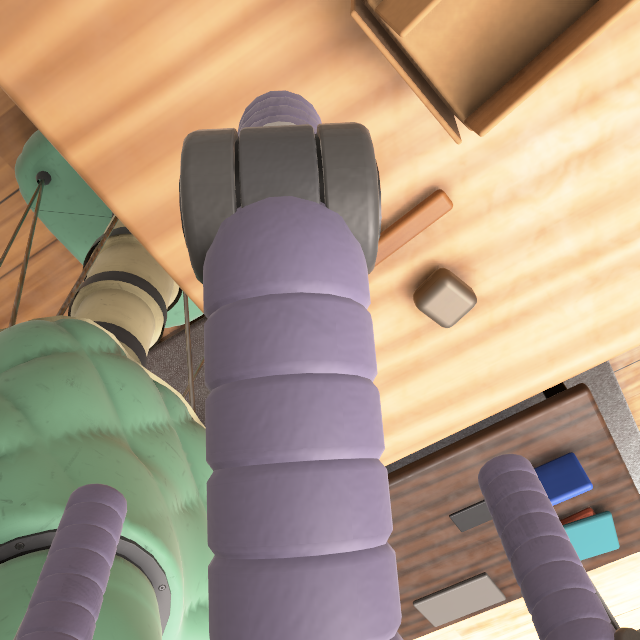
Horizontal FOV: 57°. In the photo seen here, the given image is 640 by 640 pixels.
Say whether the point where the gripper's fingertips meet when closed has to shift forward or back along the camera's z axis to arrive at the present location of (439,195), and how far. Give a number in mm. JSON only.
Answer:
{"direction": "forward", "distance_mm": 404}

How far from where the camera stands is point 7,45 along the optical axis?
17.98 inches

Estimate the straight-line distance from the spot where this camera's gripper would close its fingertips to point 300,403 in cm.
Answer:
9.2

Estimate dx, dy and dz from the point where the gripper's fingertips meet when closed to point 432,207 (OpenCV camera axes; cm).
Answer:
(10.8, -11.9, 40.8)

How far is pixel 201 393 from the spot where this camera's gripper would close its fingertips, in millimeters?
1652

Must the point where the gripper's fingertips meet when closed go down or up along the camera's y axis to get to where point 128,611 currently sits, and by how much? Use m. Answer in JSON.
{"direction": "down", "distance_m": 0.172}

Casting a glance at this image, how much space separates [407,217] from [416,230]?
0.050 ft

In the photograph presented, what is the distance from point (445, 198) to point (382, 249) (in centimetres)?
7.4

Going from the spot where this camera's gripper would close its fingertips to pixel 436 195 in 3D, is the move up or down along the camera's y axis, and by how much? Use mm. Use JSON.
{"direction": "up", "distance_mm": 129}

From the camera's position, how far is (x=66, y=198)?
121.3cm

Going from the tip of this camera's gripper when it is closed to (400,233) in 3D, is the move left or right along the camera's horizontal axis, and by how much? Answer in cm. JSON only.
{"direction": "right", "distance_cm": 8.0}

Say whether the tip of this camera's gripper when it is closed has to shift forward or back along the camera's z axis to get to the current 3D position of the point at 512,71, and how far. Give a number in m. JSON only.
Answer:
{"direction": "forward", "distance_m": 0.237}

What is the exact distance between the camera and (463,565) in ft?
5.041

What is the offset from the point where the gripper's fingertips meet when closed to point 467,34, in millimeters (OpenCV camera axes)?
(93, -188, 223)

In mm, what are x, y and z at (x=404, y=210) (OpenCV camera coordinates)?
(79, -103, 555)

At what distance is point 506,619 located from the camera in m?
2.579

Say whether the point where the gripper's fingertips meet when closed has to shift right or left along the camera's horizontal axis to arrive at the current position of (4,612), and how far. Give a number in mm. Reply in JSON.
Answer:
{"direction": "left", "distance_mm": 185}

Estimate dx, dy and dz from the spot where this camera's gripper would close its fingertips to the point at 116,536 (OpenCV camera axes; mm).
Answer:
(-42, 33, 4)

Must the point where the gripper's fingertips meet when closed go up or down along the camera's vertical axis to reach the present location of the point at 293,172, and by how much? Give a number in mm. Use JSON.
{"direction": "up", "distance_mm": 28}
